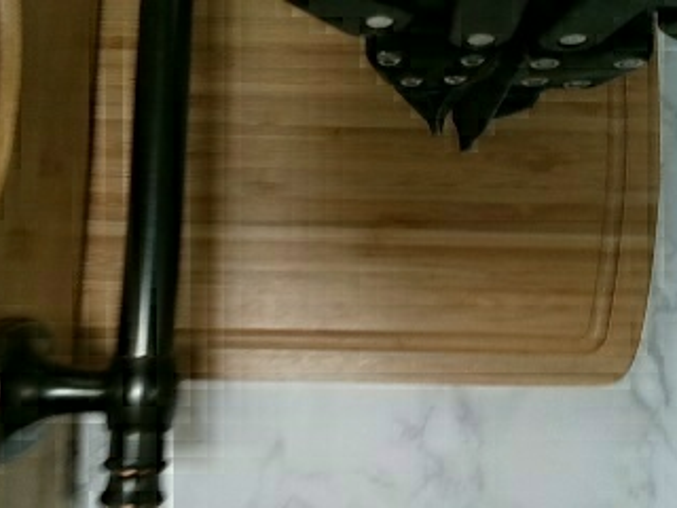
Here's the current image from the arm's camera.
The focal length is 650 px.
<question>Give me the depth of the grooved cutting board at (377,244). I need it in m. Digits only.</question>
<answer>0.329</answer>
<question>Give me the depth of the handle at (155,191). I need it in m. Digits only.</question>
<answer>0.257</answer>
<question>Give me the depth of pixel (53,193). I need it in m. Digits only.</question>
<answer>0.289</answer>
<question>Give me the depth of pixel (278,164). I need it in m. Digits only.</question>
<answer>0.331</answer>
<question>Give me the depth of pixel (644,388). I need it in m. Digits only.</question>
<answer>0.338</answer>
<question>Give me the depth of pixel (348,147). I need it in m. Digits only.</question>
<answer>0.332</answer>
